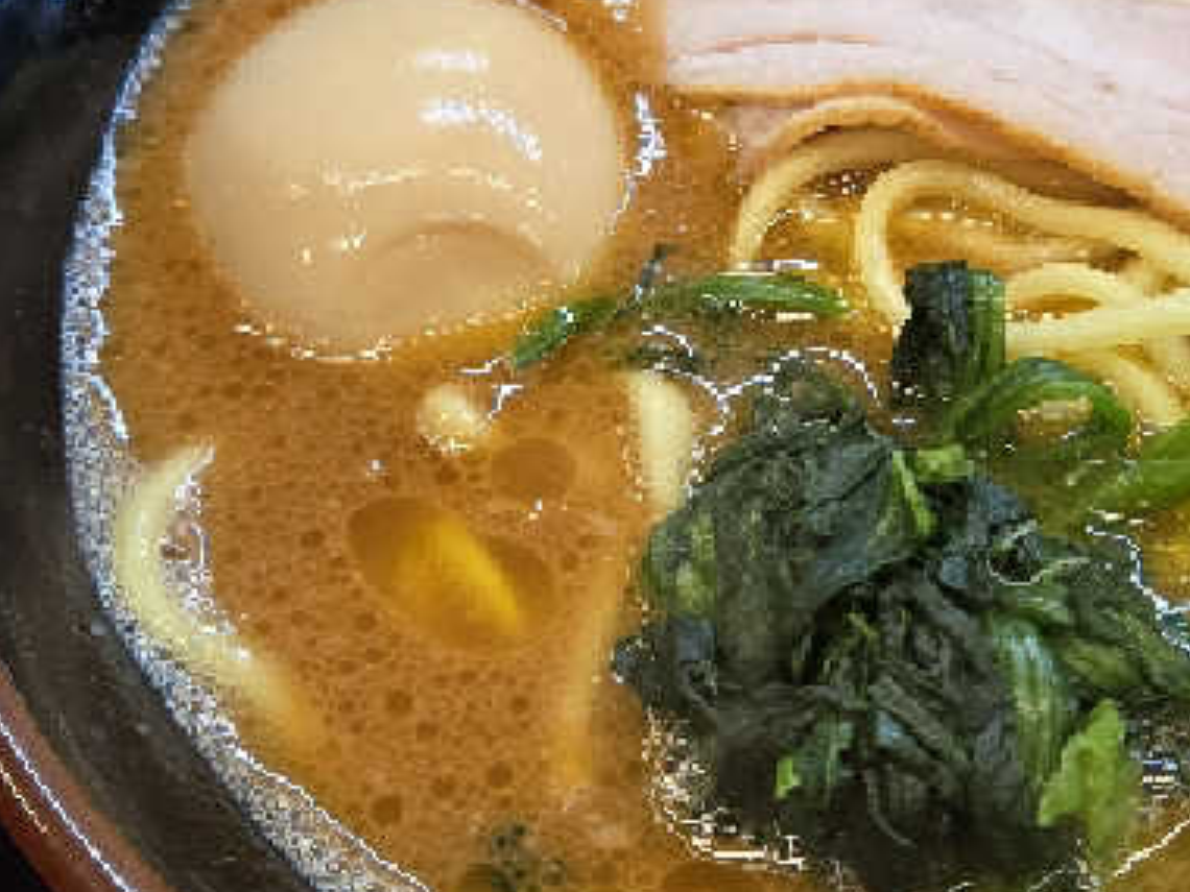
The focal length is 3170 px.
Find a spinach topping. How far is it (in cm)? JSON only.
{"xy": [1113, 705], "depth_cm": 32.6}
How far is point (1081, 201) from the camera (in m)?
0.384
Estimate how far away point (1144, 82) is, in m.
0.386
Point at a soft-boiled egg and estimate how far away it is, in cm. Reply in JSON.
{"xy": [405, 164], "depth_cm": 37.3}
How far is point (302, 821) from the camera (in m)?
0.328
